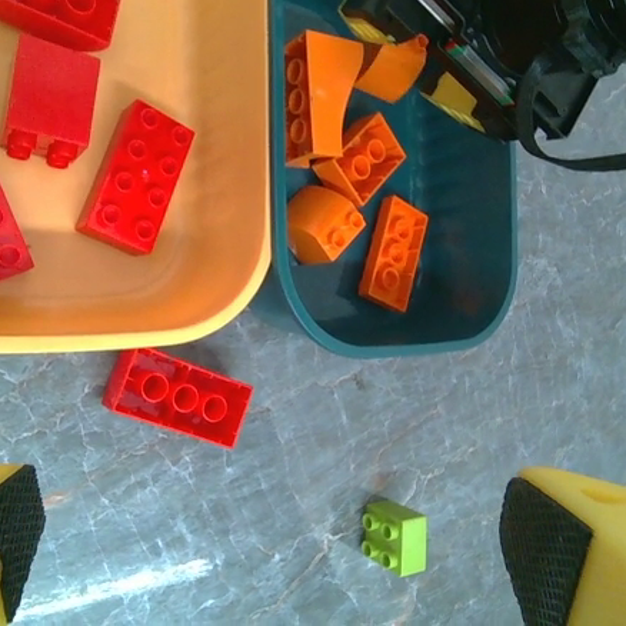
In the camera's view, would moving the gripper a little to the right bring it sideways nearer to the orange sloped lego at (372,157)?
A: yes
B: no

A

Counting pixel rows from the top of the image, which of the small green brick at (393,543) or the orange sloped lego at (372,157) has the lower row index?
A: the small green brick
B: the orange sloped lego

B

